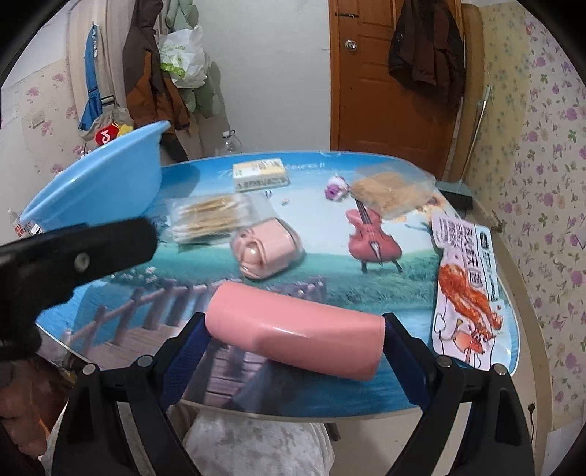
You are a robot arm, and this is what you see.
Given the point at [467, 168] and the point at [141, 146], the farther one from the lens is the point at [467, 168].
Given the point at [161, 315] and the point at [182, 250], the farther one from the lens is the point at [182, 250].
Given the point at [383, 99] and the point at [349, 368], the farther one from the lens is the point at [383, 99].
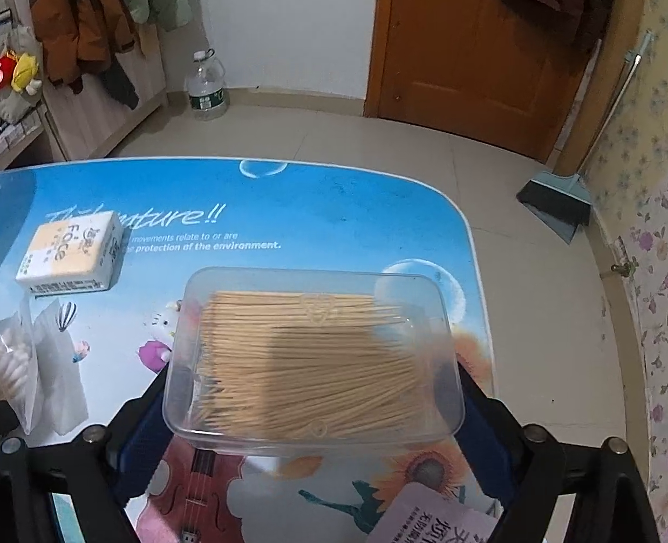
Given the point at [263, 128] and the point at [415, 539], the farther one from the lens is the point at [263, 128].
Given the point at [521, 165] and the point at [159, 415], the farther one from the lens is the point at [521, 165].
Given the point at [565, 209] and the point at [344, 134], the farther one from the lens is the point at [344, 134].
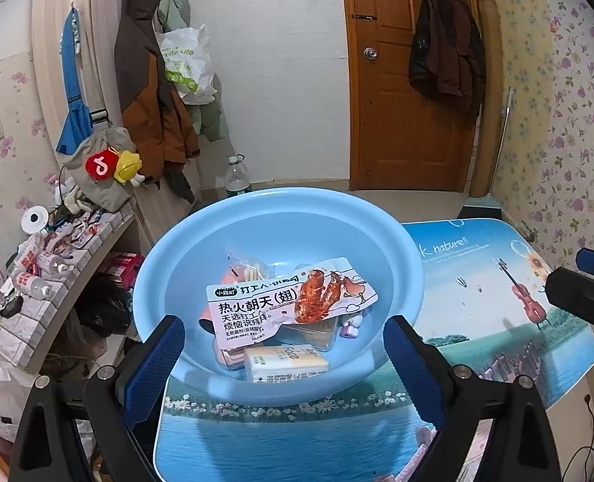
Given the point at [312, 46] and the point at [423, 407], the farther one from the lens is the point at [312, 46].
Given the point at [405, 283] and the point at [239, 255], the farther one from the lens is the point at [239, 255].
Given the point at [145, 267] and the point at [231, 269], the farther one from the lens is the point at [231, 269].
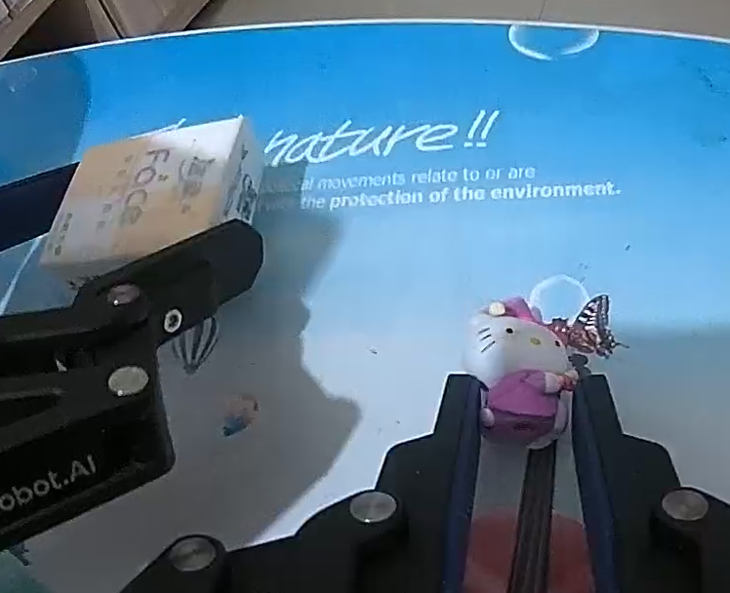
Given the point at [188, 99] and the point at [718, 147], the farther one from the lens is the point at [188, 99].
Given the point at [344, 429] and the point at [112, 289], the farther one from the lens is the point at [344, 429].
Given the point at [191, 302] and the point at [563, 187], the farther one from the lens is the point at [563, 187].
